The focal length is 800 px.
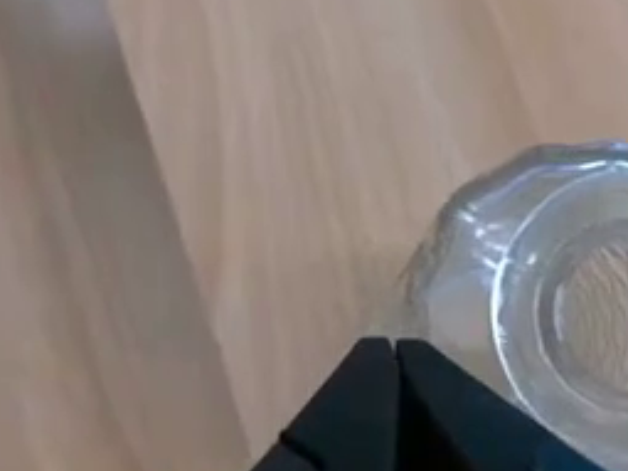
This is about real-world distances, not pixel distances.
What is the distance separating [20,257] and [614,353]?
20.9 cm

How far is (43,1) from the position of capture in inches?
11.48

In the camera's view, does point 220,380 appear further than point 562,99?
Yes

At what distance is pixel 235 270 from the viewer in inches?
9.00

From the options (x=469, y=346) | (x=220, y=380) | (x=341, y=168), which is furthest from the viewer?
(x=220, y=380)

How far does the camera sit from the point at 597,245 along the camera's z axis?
0.138 metres

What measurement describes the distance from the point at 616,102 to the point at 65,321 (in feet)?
0.627

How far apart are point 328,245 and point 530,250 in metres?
0.097

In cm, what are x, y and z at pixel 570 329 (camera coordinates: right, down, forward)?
(4.4, 1.6, 13.5)

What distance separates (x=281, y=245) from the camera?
0.753 ft

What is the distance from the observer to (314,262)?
0.750 feet

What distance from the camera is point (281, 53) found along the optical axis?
0.239 metres

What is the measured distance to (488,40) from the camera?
23.8 centimetres

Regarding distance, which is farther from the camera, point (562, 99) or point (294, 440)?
point (562, 99)

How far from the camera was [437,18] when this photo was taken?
239 mm

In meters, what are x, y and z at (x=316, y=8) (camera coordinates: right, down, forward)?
(0.001, -0.069, 0.241)

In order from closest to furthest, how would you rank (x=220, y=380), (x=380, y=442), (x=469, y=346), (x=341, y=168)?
1. (x=380, y=442)
2. (x=469, y=346)
3. (x=341, y=168)
4. (x=220, y=380)

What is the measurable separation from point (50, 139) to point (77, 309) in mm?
61

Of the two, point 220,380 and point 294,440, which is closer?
point 294,440

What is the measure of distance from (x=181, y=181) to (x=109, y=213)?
5.6 cm

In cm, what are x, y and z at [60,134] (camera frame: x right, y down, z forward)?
(-9.0, -3.6, 28.3)

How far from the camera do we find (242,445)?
0.868 feet

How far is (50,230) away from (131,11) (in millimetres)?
83
